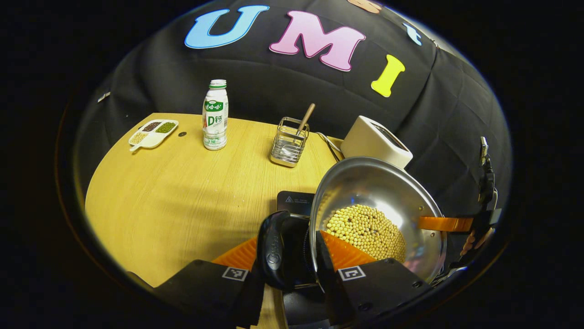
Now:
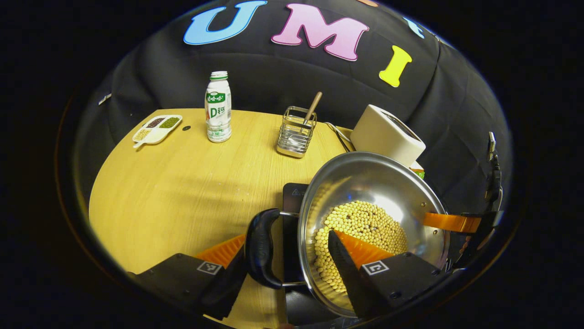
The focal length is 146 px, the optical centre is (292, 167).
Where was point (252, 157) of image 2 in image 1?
[246, 166]
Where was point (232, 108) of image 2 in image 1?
[229, 116]
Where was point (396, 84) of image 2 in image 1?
[387, 94]
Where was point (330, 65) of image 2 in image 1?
[324, 75]
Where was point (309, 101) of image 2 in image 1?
[302, 111]
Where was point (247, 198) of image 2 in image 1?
[242, 204]
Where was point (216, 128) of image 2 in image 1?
[212, 136]
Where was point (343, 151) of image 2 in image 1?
[334, 160]
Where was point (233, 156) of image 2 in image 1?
[228, 163]
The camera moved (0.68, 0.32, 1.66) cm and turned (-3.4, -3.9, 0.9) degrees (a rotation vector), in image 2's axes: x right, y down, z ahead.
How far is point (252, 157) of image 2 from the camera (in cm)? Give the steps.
Match in image 1: (246, 166)
Lens distortion: small
With the camera's turn undone = (246, 166) rotated by (3.4, 3.9, -0.9) degrees = (257, 158)
Shift in x = 257 - 252 = 5 px, too small to triangulate
Depth: about 32.6 cm
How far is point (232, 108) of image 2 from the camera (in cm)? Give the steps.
Match in image 1: (229, 116)
Lens distortion: too large to triangulate
Depth: about 54.4 cm
